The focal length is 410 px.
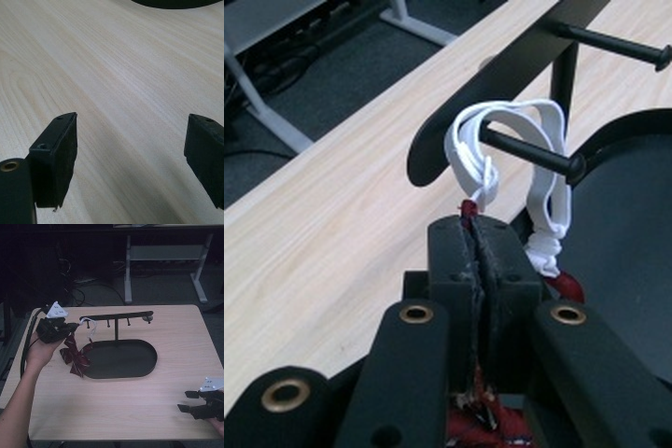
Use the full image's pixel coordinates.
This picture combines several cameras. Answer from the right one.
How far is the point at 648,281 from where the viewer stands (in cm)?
28.8

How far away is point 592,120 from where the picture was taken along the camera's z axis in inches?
15.34

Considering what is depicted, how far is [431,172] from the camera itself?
0.113m

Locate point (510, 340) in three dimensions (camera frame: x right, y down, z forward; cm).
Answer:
(1.2, 2.3, 8.1)

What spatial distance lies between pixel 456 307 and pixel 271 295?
289mm

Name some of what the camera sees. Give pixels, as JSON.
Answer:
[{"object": "strap", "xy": [512, 127]}]

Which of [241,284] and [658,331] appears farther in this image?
[241,284]

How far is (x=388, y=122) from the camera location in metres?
0.430

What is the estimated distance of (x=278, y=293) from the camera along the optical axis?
0.326 m

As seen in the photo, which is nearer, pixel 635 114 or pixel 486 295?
pixel 486 295

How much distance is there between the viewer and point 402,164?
390mm

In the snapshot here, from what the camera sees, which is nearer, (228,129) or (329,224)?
(329,224)

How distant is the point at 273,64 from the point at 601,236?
6.151ft

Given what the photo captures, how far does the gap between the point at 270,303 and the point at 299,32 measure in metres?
1.948

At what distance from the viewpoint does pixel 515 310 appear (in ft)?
0.260

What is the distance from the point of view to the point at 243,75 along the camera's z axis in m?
1.435

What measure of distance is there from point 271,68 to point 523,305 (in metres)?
1.997

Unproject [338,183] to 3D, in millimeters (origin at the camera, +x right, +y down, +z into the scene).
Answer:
(-106, -39, 388)
